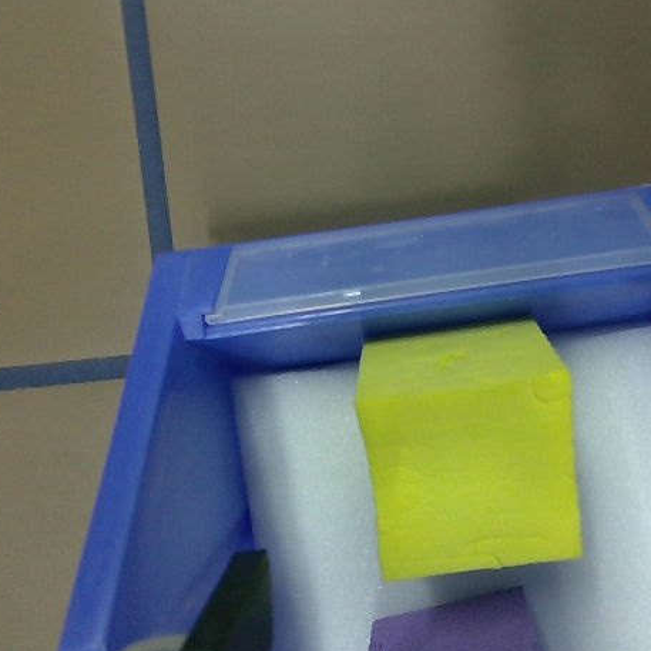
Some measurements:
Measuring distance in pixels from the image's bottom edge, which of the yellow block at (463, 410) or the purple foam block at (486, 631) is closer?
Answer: the purple foam block
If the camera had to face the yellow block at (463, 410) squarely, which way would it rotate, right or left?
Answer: right
